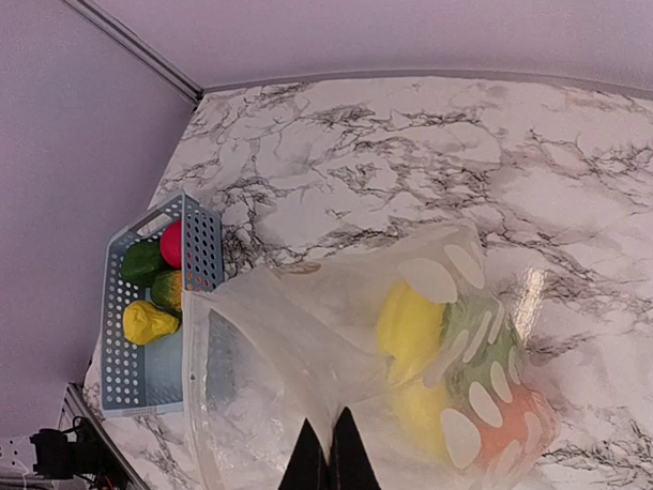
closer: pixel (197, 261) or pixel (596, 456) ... pixel (596, 456)
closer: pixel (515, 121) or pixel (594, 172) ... pixel (594, 172)
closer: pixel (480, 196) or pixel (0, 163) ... pixel (480, 196)
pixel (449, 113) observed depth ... 411 millimetres
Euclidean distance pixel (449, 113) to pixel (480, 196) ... 119 millimetres
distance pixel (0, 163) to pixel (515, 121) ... 813 millimetres
